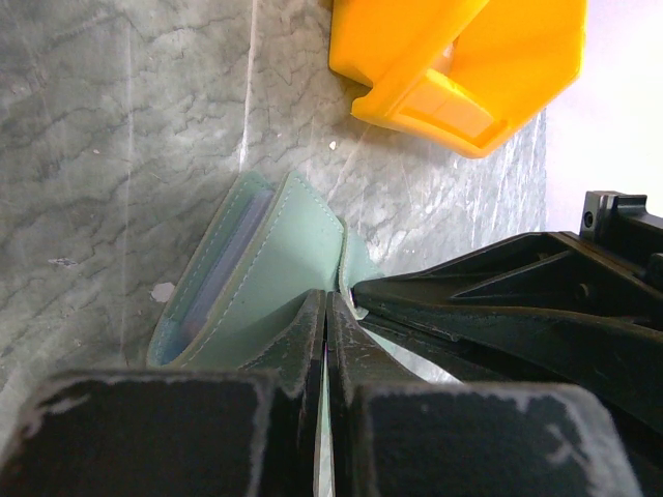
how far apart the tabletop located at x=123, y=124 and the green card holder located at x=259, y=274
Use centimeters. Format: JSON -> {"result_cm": 5.8}
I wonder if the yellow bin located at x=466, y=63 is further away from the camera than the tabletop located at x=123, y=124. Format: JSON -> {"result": true}
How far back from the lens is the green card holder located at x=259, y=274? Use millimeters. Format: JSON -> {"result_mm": 127}
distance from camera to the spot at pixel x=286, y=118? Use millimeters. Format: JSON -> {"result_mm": 160}
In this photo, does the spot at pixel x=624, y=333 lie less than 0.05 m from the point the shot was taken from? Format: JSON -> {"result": false}
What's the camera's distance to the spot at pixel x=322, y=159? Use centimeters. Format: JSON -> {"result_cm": 17.9}
